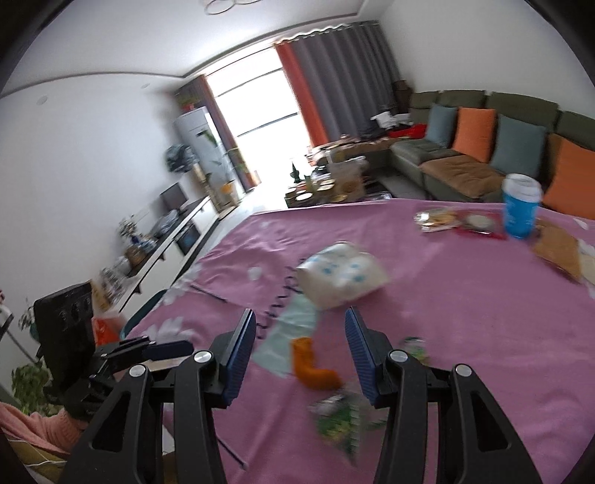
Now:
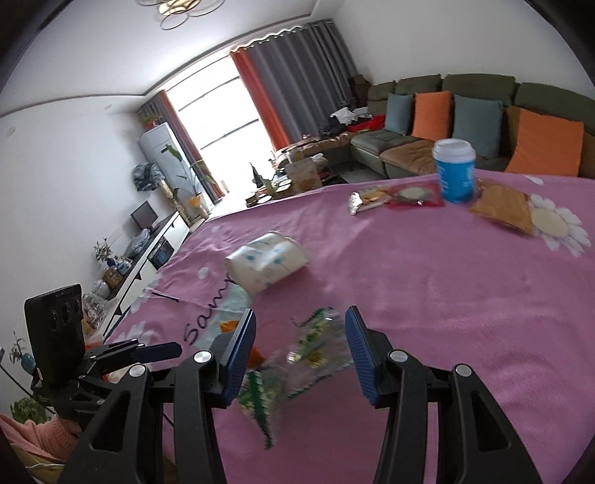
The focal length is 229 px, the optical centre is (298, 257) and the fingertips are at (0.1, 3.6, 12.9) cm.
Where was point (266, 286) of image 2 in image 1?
[342, 303]
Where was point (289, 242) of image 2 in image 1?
[366, 258]
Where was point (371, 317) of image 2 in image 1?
[449, 349]
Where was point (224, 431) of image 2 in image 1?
[291, 457]
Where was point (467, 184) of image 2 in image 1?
[529, 222]
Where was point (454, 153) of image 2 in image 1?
[524, 191]
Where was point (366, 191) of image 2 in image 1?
[436, 212]
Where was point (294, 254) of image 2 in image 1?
[374, 273]
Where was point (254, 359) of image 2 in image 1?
[331, 382]
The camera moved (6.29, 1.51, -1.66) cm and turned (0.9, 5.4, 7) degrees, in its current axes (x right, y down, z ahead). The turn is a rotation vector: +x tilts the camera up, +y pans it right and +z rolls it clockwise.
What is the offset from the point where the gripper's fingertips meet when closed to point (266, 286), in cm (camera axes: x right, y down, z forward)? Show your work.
In image 1: (342, 303)
Lens distortion: small
Corrected for the turn = (342, 303) rotated by (-0.9, -5.4, -7) degrees = (326, 302)
Shift in x = 326 - 266 = 60 px
Pixels from centre = 326 - 298 = 28 px
Depth = (focal length × move right - pixels from centre × move ahead) / shift = (229 × 6.29 - 28 × (-1.66)) / 60 = (1440.41 - (-46.48)) / 60 = 1486.89 / 60 = 24.8 cm
Right of the camera = (x - centre x) × depth / focal length = (266 - 298) × 24.8 / 229 = -3.5 cm
Down from the camera = (y - centre y) × depth / focal length = (286 - 257) × 24.8 / 229 = 3.1 cm
Offset = (right, down, depth) - fingertips = (-3.5, 3.1, 24.8) - (0.1, 3.6, 12.9) = (-3.6, -0.5, 11.9) cm
Between the fingers? no
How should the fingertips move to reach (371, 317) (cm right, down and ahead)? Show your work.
In image 1: (449, 349)
Lens distortion: too large to triangulate
Depth by eye ≈ 18.3 cm
Right of the camera ≈ 6.2 cm
Down from the camera ≈ 5.1 cm
Offset = (right, down, depth) - fingertips = (6.2, 5.1, 18.3) - (0.1, 3.6, 12.9) = (6.1, 1.5, 5.4) cm
Between the fingers? no
